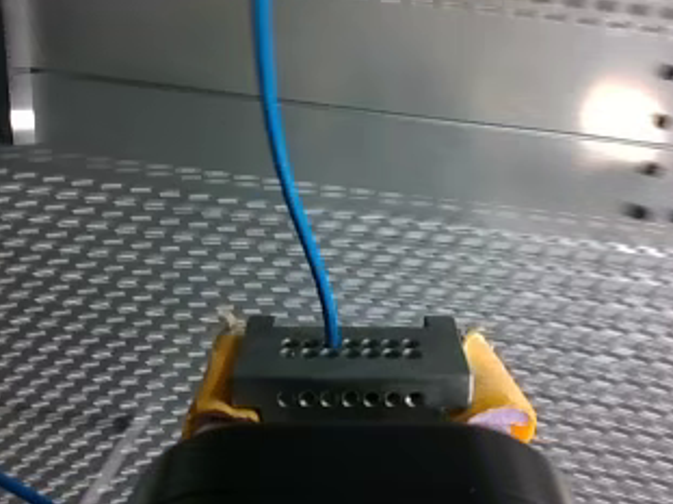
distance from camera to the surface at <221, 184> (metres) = 0.447
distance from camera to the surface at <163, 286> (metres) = 0.471
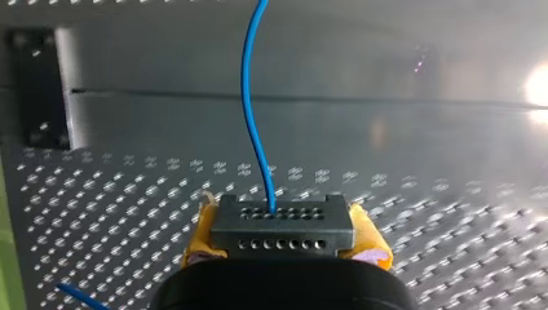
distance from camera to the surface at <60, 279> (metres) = 0.369
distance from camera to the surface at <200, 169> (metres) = 0.305
